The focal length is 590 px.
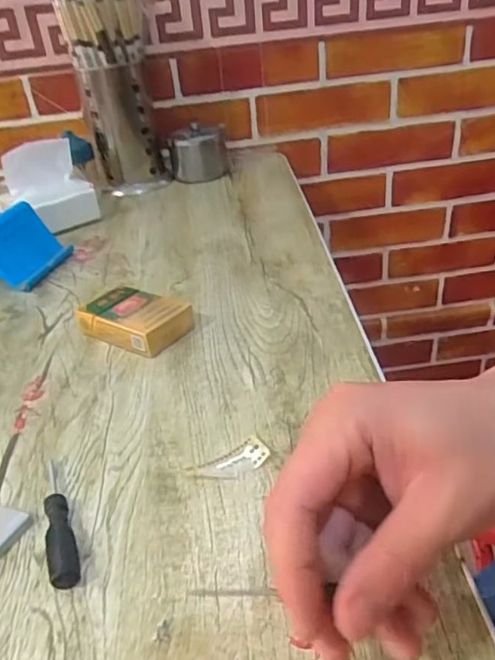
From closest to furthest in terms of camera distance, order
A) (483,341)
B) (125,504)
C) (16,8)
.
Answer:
1. (125,504)
2. (16,8)
3. (483,341)

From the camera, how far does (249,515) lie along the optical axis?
1.085 feet

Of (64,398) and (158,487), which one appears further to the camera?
(64,398)

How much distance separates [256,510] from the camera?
1.095 ft

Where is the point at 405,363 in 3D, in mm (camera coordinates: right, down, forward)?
(330, 73, 1232)

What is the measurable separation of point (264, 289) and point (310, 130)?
493 mm

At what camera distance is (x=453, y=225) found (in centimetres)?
109.9

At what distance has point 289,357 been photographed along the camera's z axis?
463 millimetres

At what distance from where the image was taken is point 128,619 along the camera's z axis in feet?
0.926

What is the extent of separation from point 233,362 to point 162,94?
577mm

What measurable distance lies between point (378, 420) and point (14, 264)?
499mm

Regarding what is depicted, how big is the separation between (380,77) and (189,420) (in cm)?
73.5

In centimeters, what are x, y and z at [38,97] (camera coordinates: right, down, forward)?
(-30.1, -33.2, 89.2)

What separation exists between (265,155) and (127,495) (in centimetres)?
70.6

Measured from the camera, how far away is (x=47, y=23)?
829 mm

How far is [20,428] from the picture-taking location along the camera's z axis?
423mm

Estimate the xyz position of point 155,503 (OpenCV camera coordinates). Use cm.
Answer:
(-5.5, 10.4, 34.6)

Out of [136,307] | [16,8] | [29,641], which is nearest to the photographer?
[29,641]

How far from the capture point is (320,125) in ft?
3.169

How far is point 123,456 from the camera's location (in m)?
0.386

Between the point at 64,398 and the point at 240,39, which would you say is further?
the point at 240,39

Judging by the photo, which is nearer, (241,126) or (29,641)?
(29,641)

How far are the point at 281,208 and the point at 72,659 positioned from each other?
582 mm
